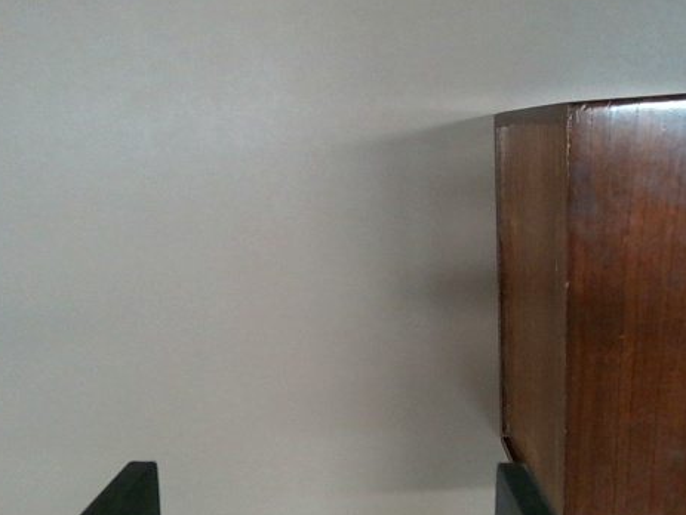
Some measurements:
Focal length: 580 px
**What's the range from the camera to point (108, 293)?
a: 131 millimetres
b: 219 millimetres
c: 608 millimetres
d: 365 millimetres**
c

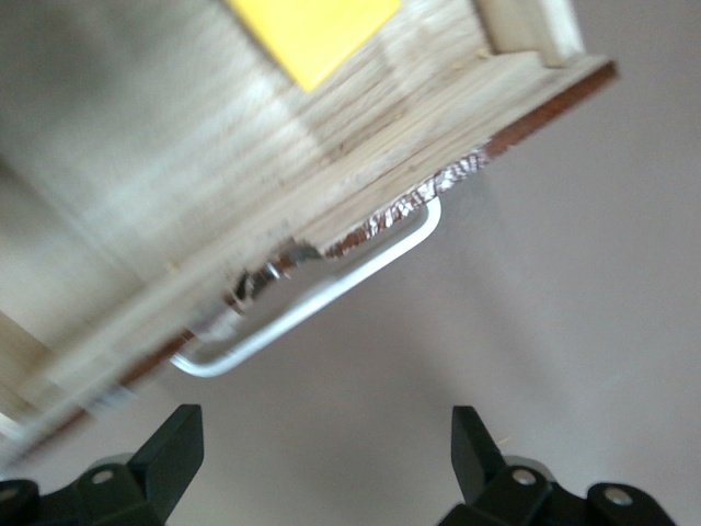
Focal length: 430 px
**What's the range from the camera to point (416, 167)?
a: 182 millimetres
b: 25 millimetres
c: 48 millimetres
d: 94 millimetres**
a

